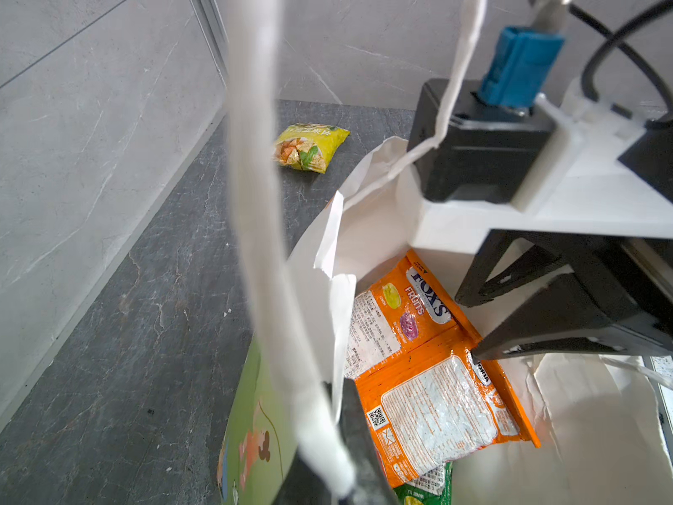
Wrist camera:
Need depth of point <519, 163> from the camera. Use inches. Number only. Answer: 3.1
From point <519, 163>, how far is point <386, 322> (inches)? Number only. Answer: 6.1
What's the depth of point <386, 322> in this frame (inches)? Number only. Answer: 8.5
